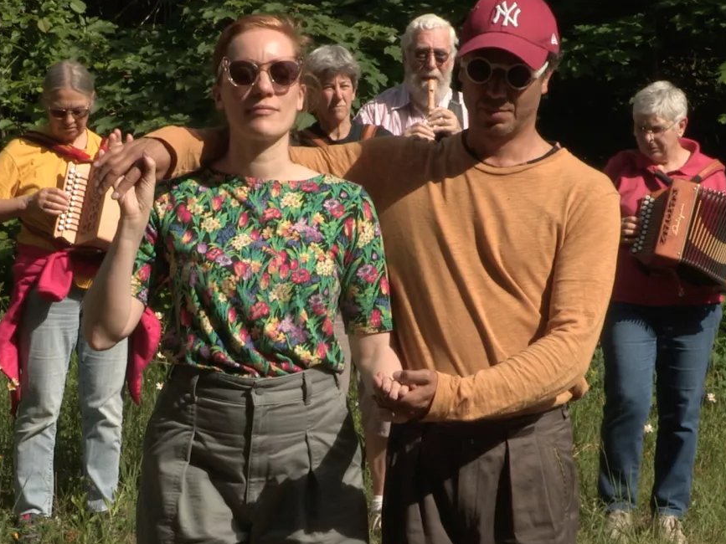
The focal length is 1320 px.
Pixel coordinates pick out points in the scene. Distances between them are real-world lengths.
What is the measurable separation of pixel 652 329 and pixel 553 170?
2.91 m

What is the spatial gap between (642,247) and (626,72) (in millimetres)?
3688

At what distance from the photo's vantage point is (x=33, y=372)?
539 cm

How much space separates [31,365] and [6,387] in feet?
4.54

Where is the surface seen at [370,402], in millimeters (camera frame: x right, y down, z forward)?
(28, 488, 4908)

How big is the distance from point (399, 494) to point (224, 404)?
0.48 meters

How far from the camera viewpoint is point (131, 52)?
9149 mm

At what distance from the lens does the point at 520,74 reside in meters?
2.93

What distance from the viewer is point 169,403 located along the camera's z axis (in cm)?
297

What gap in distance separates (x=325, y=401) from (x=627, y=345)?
293 centimetres

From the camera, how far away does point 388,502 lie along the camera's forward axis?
10.2ft

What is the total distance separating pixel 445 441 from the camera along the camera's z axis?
9.96 ft

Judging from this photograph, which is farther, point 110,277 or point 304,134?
point 304,134

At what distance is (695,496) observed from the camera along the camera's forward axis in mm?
6155

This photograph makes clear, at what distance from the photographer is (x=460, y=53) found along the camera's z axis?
3.03m

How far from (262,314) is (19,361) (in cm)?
286

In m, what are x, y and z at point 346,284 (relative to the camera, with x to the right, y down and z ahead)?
(-0.04, 0.03, 3.01)

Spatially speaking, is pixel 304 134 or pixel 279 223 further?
pixel 304 134

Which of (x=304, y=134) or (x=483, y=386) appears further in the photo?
(x=304, y=134)

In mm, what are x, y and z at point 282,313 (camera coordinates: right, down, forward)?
(-177, 91, 2896)

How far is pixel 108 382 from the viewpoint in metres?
5.53
